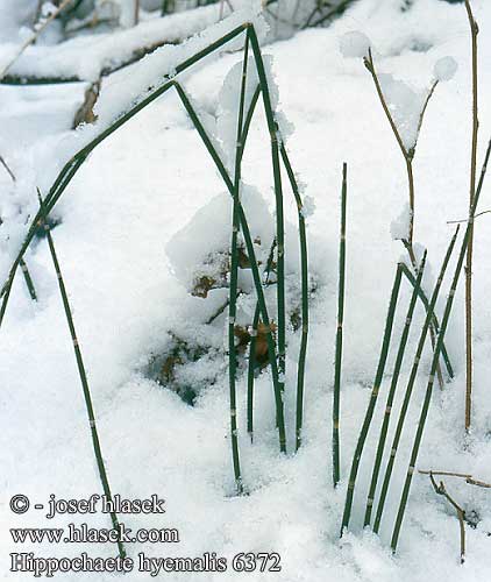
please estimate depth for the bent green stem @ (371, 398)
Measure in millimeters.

Roughly 1045 mm from the viewpoint.

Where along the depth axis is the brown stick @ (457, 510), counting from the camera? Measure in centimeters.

Its depth is about 106 cm.

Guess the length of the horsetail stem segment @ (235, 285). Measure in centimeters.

I'd guess 43 cm.

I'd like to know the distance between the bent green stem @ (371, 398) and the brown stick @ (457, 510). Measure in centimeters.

Roughly 13 cm in a straight line.

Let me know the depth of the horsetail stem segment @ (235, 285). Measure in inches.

42 in from the camera.

